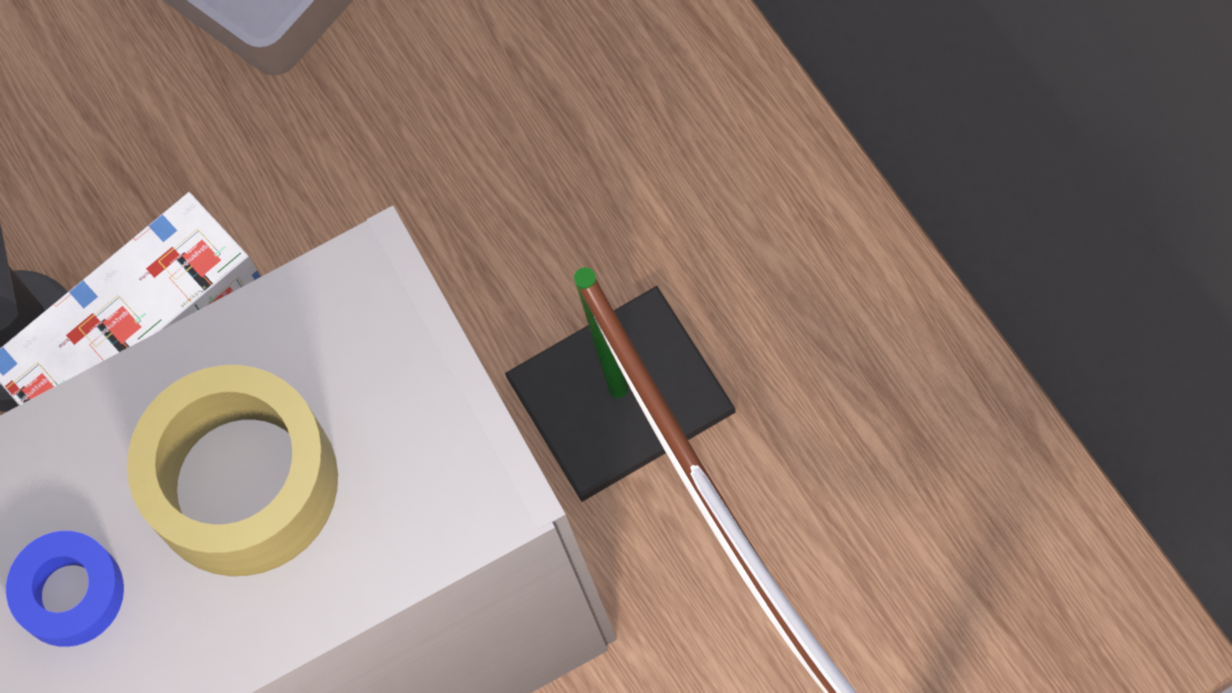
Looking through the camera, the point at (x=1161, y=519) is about 8.1 feet away.
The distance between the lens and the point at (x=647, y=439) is 5.9 feet.
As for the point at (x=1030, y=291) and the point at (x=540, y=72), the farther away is the point at (x=1030, y=291).
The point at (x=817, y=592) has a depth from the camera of 5.8 feet.
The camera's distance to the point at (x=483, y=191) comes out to 6.2 feet.
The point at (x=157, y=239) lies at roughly 5.4 feet from the camera.
